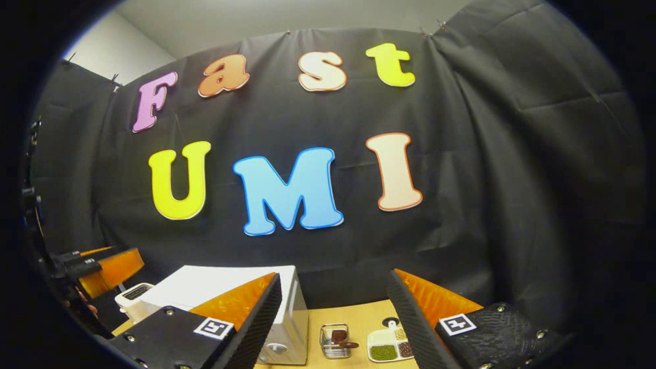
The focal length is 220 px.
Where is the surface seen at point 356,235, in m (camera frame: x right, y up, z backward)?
(0.099, -0.200, -0.699)

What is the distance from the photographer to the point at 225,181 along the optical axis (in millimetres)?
667

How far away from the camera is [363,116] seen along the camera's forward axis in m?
0.723

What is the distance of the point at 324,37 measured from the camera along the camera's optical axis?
2.378 feet

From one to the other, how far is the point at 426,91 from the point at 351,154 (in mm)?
465

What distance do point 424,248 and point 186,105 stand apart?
112.9 centimetres

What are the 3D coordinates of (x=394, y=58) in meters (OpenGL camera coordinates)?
(0.288, 0.635, -0.738)

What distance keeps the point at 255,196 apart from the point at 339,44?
80.4 cm

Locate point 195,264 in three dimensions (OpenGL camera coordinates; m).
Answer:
(-0.516, -0.348, -0.638)

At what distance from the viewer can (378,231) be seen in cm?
70.2

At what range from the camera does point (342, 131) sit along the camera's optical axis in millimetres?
714

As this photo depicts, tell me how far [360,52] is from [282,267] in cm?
98.9

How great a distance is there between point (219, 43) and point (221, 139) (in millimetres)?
584

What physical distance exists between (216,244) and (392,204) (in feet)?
2.145

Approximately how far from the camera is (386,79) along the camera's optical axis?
0.733 m

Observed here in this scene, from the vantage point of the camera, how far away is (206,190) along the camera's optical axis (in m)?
0.656

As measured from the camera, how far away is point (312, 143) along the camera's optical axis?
0.703 meters

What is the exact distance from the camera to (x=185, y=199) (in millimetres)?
632
